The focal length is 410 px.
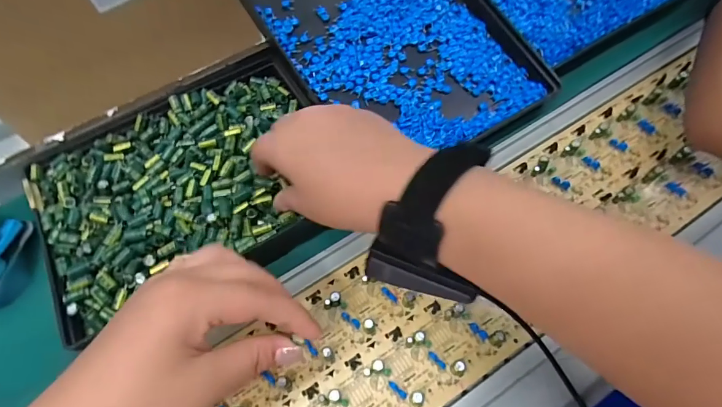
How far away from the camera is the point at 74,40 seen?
485mm

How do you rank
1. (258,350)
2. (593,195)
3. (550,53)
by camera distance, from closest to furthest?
(258,350)
(593,195)
(550,53)

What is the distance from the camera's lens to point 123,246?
0.284 meters

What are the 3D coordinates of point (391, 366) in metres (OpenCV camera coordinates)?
(0.021, 0.114, 0.286)

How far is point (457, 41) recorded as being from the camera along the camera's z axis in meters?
0.387

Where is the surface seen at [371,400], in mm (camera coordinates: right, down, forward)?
(7, 133, 276)

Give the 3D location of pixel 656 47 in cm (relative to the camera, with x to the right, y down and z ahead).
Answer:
(29.5, -15.5, 42.3)

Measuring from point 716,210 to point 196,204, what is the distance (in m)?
0.412

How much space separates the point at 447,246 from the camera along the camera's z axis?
20.5cm

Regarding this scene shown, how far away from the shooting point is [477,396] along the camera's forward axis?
0.892 feet

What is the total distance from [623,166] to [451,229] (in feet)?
0.806

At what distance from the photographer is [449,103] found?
1.199 feet

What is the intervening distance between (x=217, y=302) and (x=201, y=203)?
0.136 metres

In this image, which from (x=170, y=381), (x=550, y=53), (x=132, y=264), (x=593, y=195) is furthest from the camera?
(x=550, y=53)

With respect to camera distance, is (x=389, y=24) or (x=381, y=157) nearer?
(x=381, y=157)

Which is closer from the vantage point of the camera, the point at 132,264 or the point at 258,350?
the point at 258,350

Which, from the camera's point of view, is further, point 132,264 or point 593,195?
point 593,195

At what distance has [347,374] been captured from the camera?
28.4 cm

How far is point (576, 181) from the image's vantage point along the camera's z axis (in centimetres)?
35.6

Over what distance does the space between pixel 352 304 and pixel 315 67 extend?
0.207m

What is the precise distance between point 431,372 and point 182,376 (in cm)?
17.0

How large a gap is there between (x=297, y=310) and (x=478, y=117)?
0.773 ft

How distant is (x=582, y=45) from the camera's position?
1.289 ft
